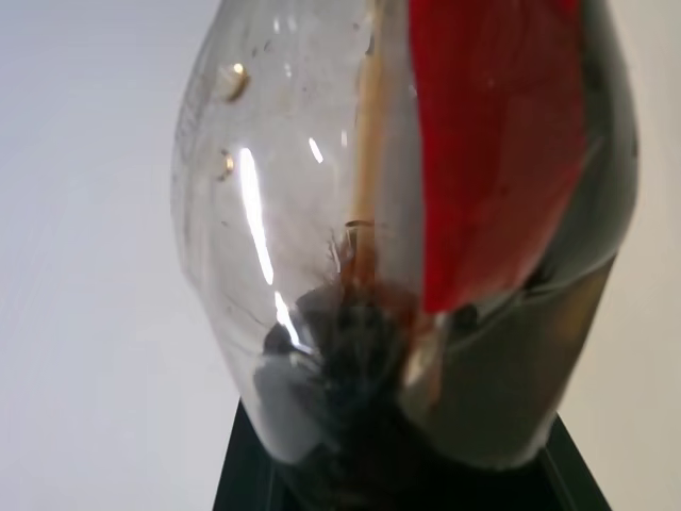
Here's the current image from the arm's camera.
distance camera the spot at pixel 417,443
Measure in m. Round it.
0.06 metres
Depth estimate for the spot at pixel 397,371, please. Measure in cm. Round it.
6 centimetres
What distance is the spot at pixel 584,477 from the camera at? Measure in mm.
64 millimetres
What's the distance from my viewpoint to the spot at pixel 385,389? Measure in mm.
58 millimetres
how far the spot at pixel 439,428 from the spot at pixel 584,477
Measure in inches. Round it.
1 inch
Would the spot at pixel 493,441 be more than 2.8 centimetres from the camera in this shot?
Yes
